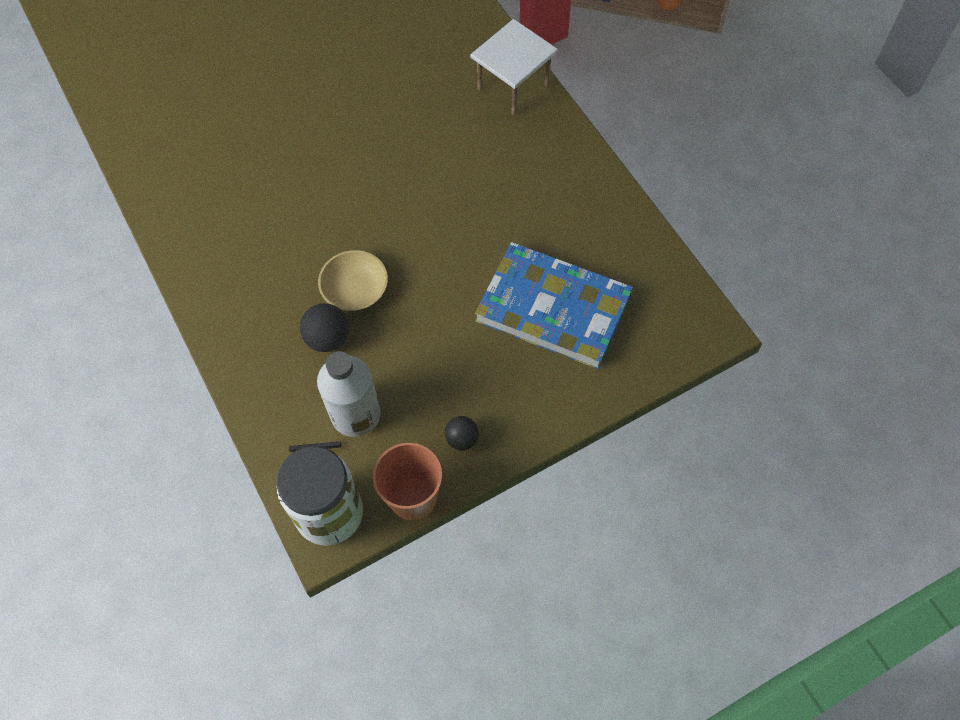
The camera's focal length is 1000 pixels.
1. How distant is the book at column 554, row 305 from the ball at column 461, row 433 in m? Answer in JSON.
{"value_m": 0.22}
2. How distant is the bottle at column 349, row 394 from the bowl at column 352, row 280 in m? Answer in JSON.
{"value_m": 0.25}
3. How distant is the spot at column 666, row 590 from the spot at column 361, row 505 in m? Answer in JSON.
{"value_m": 0.97}
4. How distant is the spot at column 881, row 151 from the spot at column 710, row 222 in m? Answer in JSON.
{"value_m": 0.48}
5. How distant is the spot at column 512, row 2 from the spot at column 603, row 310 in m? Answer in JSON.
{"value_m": 1.62}
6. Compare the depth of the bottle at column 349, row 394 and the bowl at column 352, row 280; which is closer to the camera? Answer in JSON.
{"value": "bottle"}
